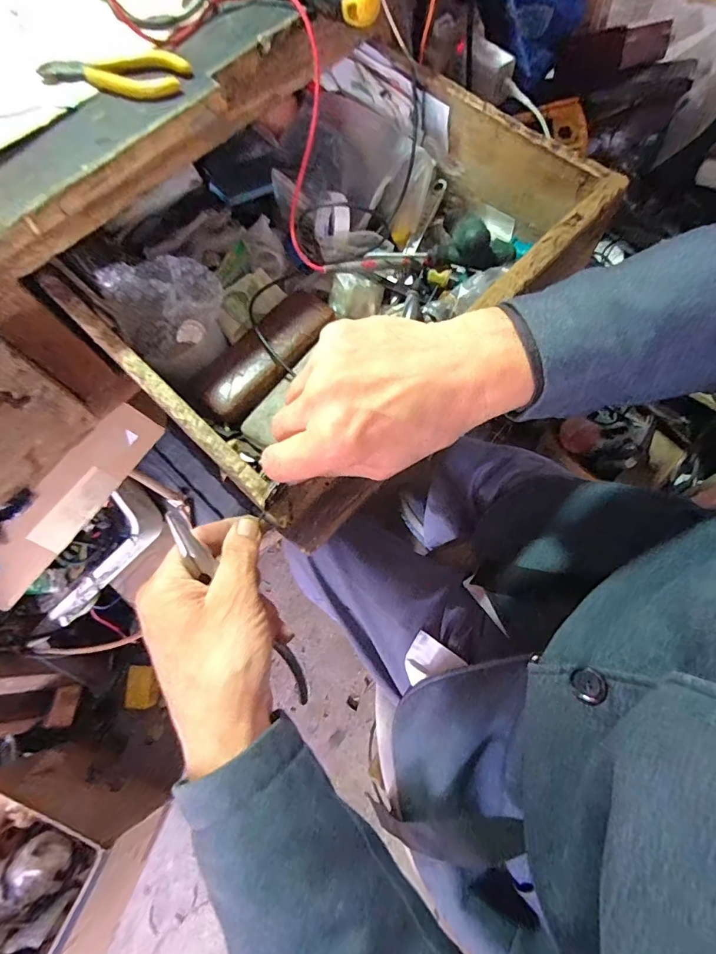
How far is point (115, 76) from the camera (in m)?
0.309
